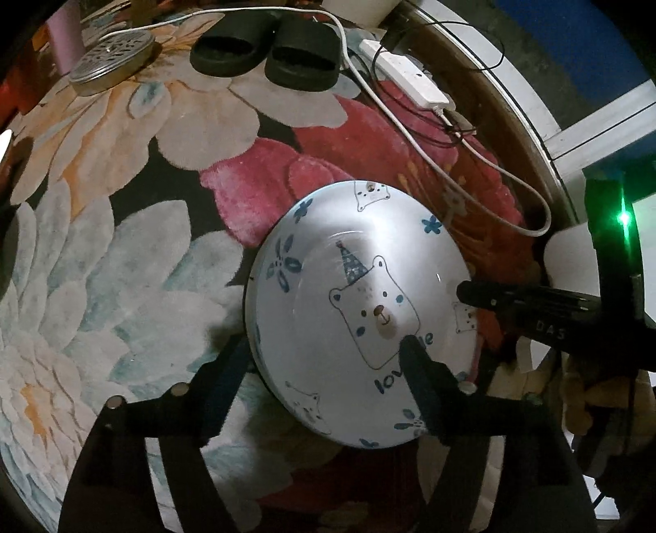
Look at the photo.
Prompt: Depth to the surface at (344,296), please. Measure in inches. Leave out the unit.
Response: 6.9

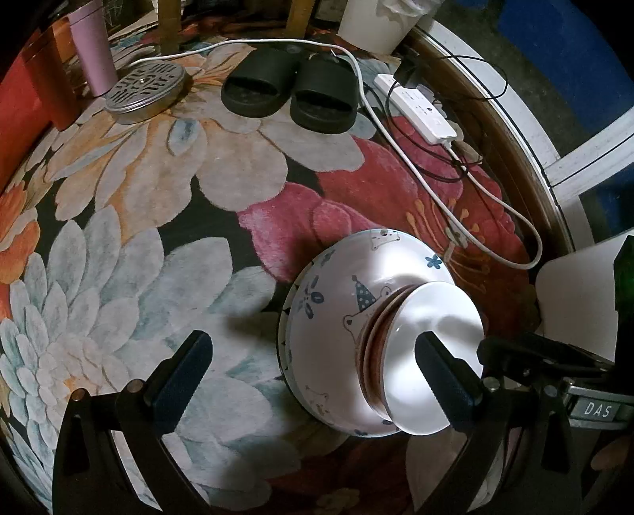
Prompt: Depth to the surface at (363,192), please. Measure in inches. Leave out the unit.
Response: 11.5

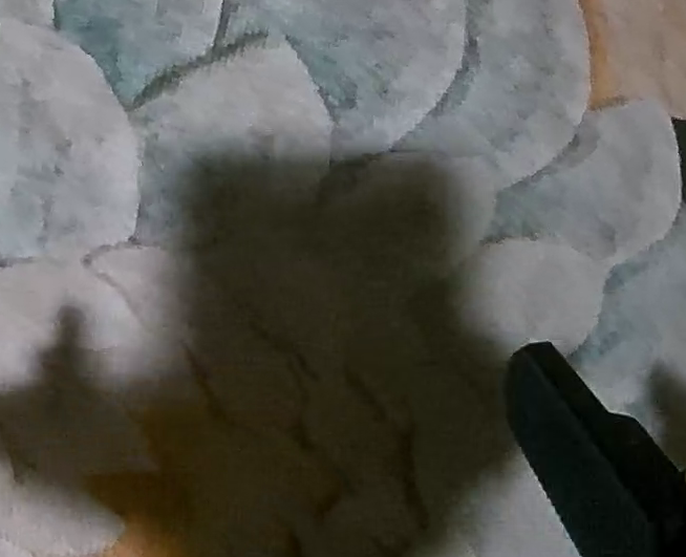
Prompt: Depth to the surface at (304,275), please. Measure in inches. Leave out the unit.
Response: 7.4

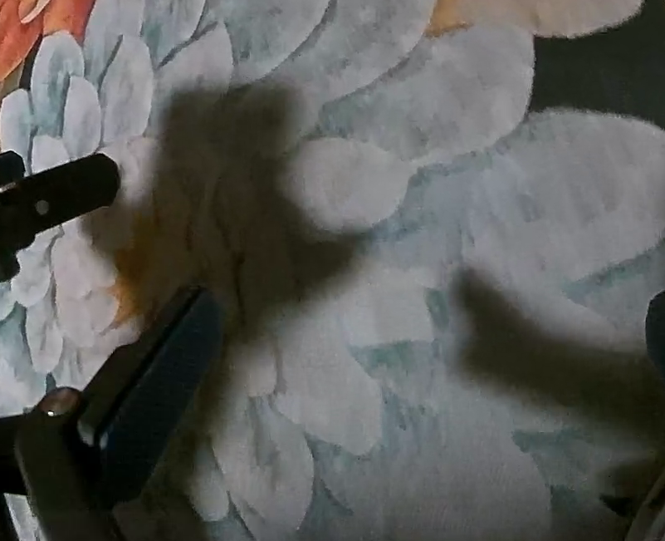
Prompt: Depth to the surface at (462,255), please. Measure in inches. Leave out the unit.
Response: 7.8

